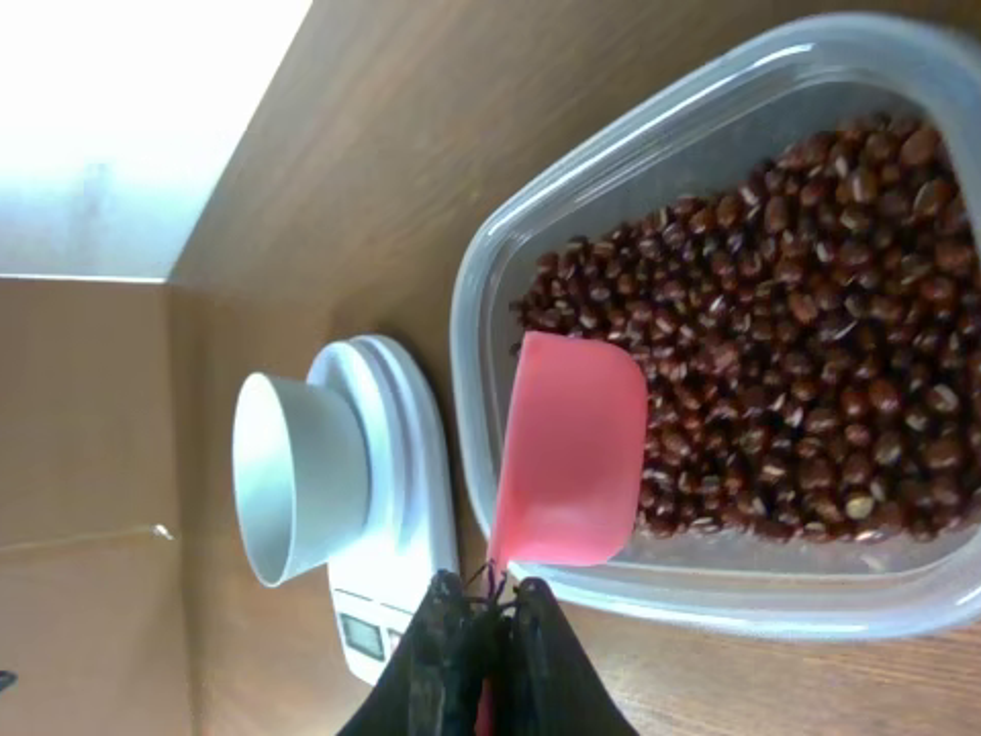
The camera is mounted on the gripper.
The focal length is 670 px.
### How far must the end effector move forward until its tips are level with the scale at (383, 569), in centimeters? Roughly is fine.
23

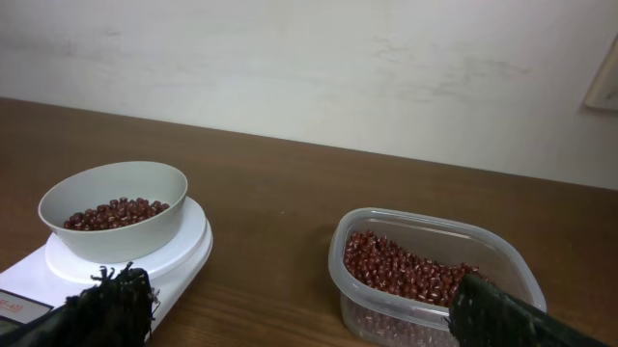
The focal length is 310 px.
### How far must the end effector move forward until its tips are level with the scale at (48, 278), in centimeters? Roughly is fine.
14

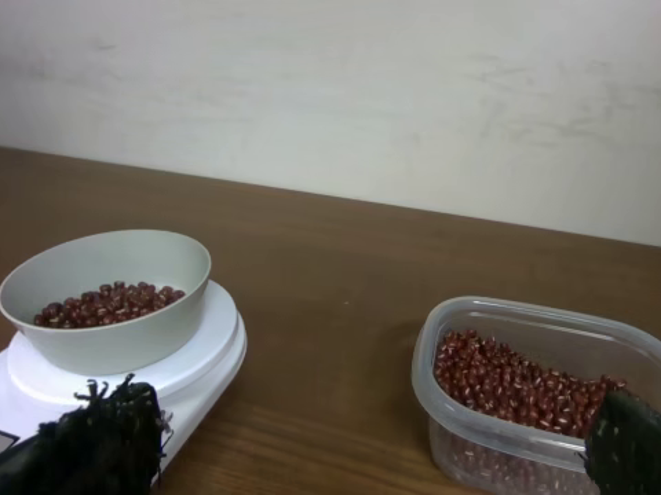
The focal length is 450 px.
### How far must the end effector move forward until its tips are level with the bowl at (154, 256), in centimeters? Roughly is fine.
23

